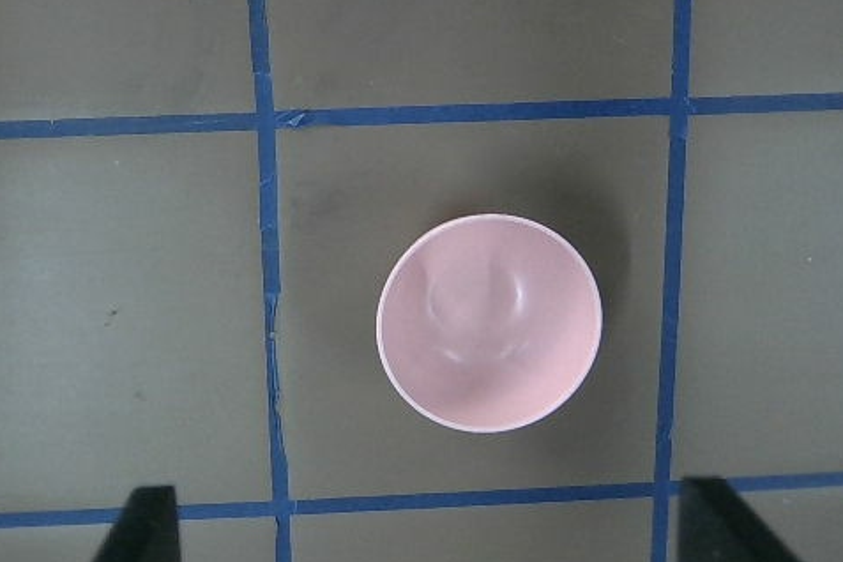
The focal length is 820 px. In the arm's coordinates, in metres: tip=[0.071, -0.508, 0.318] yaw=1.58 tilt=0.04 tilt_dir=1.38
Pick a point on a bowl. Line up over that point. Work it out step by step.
Bowl: at (490, 304)
Where the gripper would land: (364, 244)
Offset right in the picture ≈ 0.073 m
Offset up in the picture ≈ -0.038 m
Picture right, in the arm's axes = (cos(yaw), sin(yaw)) = (cos(1.58), sin(1.58)) = (-0.009, 1.000)
Picture up, in the arm's axes = (-sin(yaw), cos(yaw)) = (-1.000, -0.009)
Move = offset right * picture right + offset up * picture up = 0.073 * (-0.009, 1.000) + (-0.038) * (-1.000, -0.009) = (0.037, 0.073) m
New position = tip + move = (0.071, -0.508) + (0.037, 0.073) = (0.108, -0.435) m
Distance to move = sqrt(0.037^2 + 0.073^2) = 0.082 m
Already lined up (within 0.02 m)? 0.082 >= 0.02, so no
